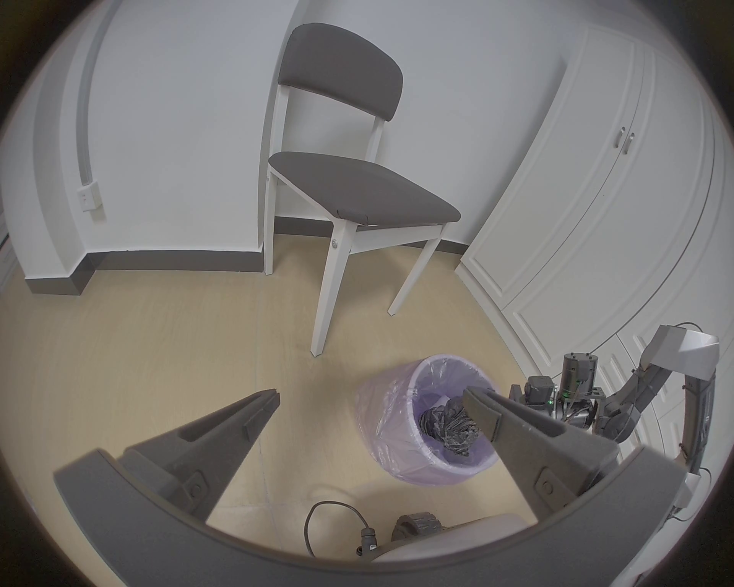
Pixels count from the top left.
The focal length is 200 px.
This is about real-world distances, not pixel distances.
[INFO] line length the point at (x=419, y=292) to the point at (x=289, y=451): 780 mm
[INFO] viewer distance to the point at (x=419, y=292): 905 mm
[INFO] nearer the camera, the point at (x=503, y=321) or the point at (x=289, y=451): the point at (x=289, y=451)
